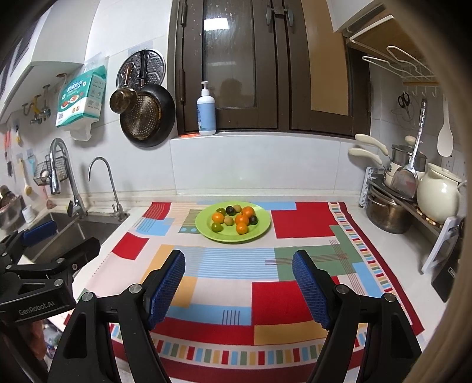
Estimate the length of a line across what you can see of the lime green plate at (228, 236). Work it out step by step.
True span ≈ 21.6 cm
Opposite edges: (195, 221), (270, 221)
Span in pixels = 270 - 195 = 75 px
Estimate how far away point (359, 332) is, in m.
0.20
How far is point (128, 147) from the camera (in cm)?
56.5
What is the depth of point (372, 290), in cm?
26.9
